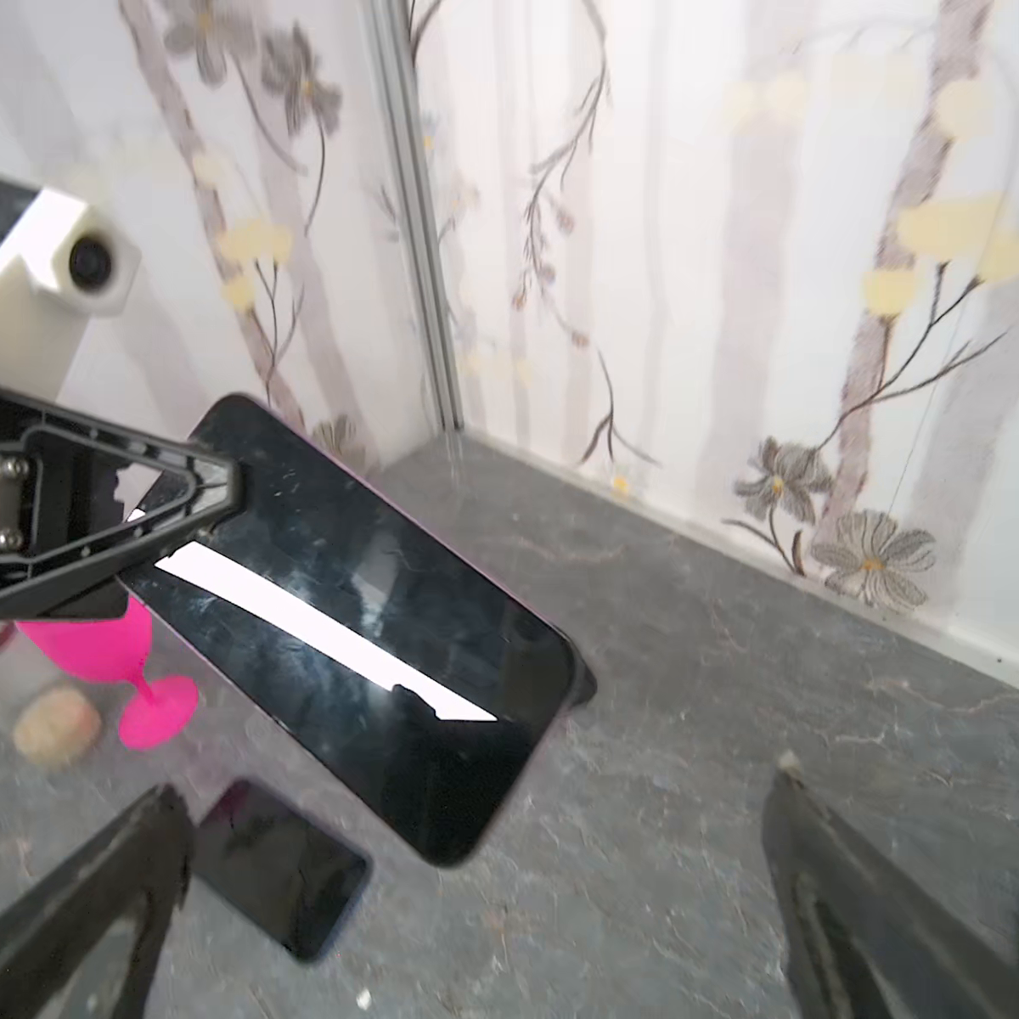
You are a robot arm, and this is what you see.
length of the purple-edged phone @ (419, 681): 0.118m
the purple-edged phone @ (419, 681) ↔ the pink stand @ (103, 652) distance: 0.450m
